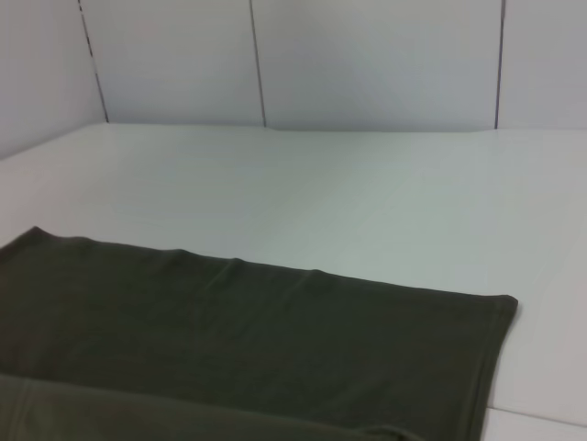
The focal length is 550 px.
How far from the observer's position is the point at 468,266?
0.493 meters

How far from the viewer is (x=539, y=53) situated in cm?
76.8

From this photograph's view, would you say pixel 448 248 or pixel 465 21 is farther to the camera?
pixel 465 21

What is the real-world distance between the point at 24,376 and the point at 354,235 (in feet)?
1.049

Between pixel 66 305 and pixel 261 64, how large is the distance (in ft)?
1.864

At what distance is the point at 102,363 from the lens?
416mm

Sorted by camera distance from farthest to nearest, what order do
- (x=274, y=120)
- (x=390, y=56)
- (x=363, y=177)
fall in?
1. (x=274, y=120)
2. (x=390, y=56)
3. (x=363, y=177)

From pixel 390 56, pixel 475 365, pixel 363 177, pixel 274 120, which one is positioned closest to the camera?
pixel 475 365

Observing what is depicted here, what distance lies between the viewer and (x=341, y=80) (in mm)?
883

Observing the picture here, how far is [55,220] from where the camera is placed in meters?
0.693

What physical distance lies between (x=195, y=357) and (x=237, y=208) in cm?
28.7

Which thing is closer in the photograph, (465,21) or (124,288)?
(124,288)

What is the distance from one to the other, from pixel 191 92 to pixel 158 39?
0.107 m

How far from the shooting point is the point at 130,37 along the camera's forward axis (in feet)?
3.382

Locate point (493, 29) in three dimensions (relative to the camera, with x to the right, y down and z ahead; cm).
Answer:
(26.7, -26.4, 76.8)

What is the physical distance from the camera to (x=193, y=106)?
103.2 centimetres

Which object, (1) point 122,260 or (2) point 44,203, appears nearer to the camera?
(1) point 122,260

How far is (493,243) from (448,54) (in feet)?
1.247

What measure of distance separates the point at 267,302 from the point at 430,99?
0.503 meters

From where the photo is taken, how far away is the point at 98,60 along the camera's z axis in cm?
108.9

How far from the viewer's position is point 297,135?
3.052 feet

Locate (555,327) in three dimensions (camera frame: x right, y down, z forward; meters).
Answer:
(0.185, 0.075, 0.405)

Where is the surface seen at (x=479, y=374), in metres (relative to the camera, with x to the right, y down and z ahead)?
(0.118, 0.099, 0.367)
